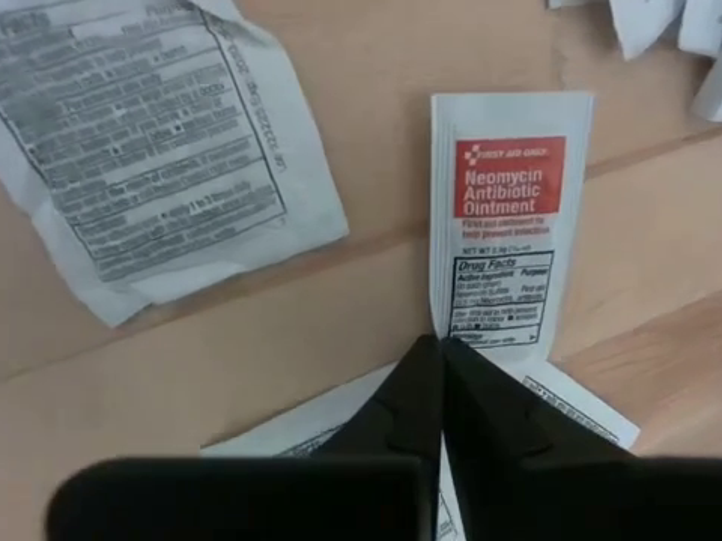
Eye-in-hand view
Prompt: Which of these two is further from the camera: point (682, 176), point (50, 376)?
Response: point (682, 176)

Prompt: Which of these two is further from the camera: point (375, 414), point (447, 275)?
Response: point (447, 275)

Prompt: How far off is point (462, 241) from point (95, 227)? In cm, please. Digits only.
Response: 6

Prompt: What distance is point (163, 208) from the camera at? In cm, please. Digits only.
Response: 8

Prompt: distance from point (50, 376) to point (375, 414)? In cm, please. Digits only.
Response: 6

